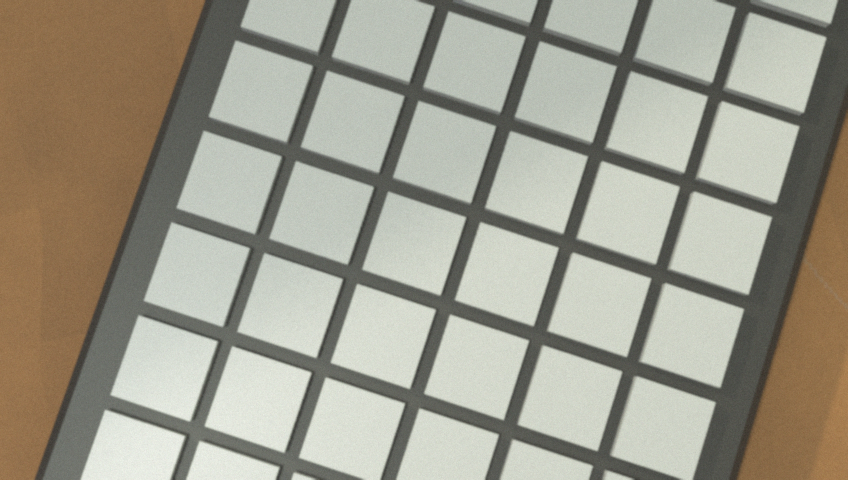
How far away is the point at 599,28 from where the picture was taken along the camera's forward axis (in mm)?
257

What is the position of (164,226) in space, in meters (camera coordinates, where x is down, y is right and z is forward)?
(-0.003, -0.051, 0.254)

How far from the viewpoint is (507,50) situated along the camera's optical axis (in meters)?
0.256

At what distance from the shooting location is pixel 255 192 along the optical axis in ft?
0.828

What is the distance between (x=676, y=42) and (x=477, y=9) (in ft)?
0.132

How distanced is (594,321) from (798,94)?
0.061 meters

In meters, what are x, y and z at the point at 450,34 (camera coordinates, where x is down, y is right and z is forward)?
(-0.041, 0.005, 0.256)

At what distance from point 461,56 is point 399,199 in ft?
0.102

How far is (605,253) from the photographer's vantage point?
0.256 m

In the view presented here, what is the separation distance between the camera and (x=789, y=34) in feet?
0.847

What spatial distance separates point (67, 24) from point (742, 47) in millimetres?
139

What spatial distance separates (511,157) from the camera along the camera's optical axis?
25.4cm

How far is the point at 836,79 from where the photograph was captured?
0.855ft

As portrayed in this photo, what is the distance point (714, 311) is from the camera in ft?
0.828

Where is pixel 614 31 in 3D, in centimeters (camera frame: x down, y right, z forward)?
(-4.1, 3.8, 25.7)

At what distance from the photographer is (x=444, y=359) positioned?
250 mm

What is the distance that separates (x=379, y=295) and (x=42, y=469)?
0.073 metres

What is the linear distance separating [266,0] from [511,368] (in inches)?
3.42
